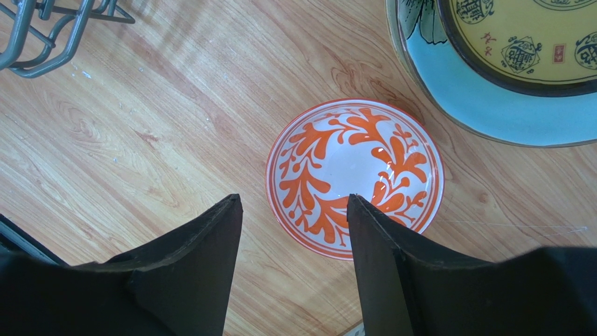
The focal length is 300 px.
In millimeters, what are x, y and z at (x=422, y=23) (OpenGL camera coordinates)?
(80, 90, -187)

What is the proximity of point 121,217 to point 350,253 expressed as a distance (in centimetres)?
24.0

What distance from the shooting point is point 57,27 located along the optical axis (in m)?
0.25

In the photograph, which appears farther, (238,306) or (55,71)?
(238,306)

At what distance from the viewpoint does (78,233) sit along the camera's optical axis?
328mm

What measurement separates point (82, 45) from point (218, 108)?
0.422 feet

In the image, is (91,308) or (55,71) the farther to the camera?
(55,71)

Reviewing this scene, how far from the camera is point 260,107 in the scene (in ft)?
0.81

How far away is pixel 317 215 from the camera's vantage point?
0.24 meters

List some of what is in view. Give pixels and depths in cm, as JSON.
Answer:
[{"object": "yellow-and-dark patterned plate", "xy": [525, 42], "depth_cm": 18.2}, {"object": "pale green flowered plate", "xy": [476, 112], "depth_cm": 19.4}]

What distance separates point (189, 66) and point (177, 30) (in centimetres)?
2.8

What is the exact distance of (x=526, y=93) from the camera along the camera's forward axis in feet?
0.59

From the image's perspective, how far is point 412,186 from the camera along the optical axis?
0.22m

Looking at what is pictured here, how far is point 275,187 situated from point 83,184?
0.22 metres

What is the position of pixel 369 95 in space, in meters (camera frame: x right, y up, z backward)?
(0.057, 0.055, -0.232)

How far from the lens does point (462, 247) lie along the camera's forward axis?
0.26 m

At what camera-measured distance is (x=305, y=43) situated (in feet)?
0.74

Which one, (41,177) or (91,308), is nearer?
(91,308)
